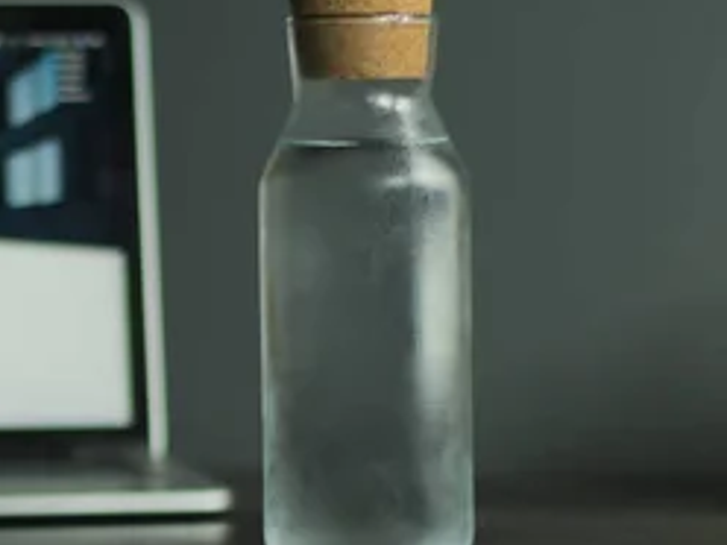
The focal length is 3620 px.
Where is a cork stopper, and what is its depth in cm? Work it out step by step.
Position in the image: (362, 24)
Opposite edges: (291, 24), (432, 24)
Apparent span = 432 - 291 = 141 px
Actual span ≈ 5.8 cm
Depth = focal length · actual span / apparent span = 3620 · 5.8 / 141 = 148.9 cm
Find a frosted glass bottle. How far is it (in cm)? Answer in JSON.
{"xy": [367, 297], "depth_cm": 153.7}
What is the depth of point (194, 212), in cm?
214.2
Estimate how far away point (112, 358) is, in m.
1.99
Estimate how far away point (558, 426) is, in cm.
209.0
